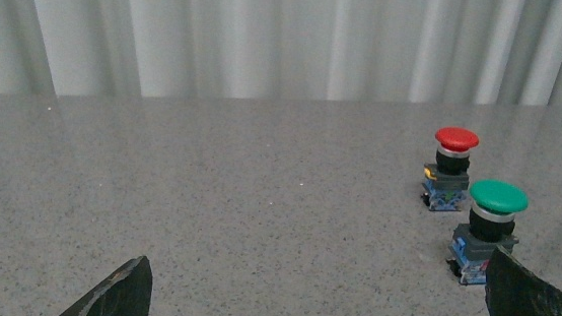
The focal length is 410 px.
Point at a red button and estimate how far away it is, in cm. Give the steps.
Position in the image: (459, 139)
Edge pixels: (437, 139), (478, 139)
Span in the image = 478 − 437 = 41 px
Real span ≈ 3.6 cm
Depth = focal length × real span / span in the image = 410 × 3.6 / 41 = 36.0 cm
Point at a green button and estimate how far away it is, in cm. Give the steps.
Position in the image: (496, 195)
Edge pixels: (472, 196), (527, 196)
Span in the image = 527 − 472 = 55 px
Real span ≈ 3.7 cm
Depth = focal length × real span / span in the image = 410 × 3.7 / 55 = 27.6 cm
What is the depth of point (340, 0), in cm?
62.0
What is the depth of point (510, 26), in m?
0.627
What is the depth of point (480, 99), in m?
0.692
